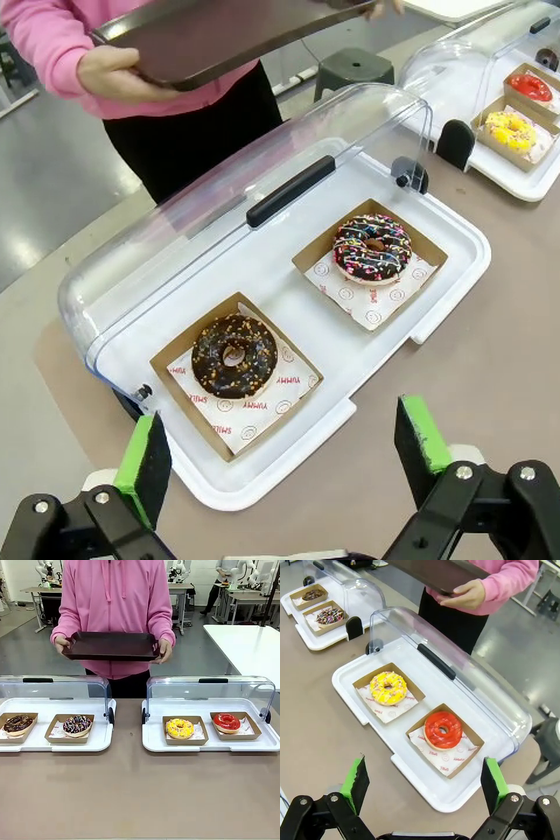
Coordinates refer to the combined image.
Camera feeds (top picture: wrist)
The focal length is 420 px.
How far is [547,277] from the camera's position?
1.618 ft

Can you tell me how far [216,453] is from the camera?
40.8 cm

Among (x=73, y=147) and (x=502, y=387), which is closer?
(x=502, y=387)

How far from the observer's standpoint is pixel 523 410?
0.413 m

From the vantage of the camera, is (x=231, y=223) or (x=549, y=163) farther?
(x=549, y=163)

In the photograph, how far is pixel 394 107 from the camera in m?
0.390

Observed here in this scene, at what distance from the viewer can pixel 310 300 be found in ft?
1.620

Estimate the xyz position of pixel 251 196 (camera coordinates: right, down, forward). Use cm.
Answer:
(-2.3, -6.9, 34.3)

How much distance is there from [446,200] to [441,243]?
0.087 m

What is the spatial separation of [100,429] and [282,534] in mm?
232

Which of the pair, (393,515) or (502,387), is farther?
(502,387)

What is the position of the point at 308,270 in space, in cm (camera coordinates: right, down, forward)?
(3.4, -1.1, 50.5)

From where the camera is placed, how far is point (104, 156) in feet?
6.682

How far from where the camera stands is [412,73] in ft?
1.742

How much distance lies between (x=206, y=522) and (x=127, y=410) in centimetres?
14.1

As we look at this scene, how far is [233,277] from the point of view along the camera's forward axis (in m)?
0.518

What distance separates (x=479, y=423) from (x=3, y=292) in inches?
74.94

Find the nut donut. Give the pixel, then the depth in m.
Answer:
[236,353], 0.446 m
